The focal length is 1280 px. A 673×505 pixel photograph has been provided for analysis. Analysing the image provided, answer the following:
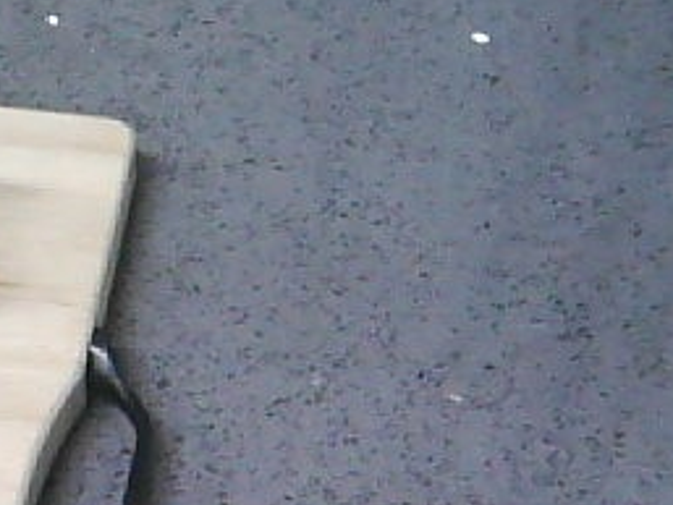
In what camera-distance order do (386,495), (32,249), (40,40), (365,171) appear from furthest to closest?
(40,40), (365,171), (32,249), (386,495)

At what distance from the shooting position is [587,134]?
44.0 centimetres

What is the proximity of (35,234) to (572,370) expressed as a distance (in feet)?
0.52

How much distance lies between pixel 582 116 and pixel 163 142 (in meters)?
0.14

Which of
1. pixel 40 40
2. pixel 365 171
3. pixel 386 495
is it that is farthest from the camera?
pixel 40 40

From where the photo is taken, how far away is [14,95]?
16.88 inches

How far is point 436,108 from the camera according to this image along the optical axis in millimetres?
443

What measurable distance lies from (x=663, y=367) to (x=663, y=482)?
1.57 inches

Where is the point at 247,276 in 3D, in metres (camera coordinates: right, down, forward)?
(-0.027, 0.007, 0.383)

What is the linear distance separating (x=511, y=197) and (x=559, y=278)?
3.6 cm

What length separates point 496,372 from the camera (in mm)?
367

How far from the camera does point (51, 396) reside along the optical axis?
325 millimetres

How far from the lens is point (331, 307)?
0.38 meters

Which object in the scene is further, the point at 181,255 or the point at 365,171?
the point at 365,171

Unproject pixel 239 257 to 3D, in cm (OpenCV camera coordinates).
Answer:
(-2.9, 0.2, 38.9)

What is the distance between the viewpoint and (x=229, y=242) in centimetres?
39.3

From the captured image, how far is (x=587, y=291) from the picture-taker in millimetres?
392

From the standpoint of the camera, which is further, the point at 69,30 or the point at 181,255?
the point at 69,30

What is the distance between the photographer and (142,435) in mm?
330

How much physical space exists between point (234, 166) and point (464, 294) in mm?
87

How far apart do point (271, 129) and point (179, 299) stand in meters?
0.08

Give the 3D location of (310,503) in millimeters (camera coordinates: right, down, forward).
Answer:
(-7, 66, 332)

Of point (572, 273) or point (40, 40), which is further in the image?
point (40, 40)
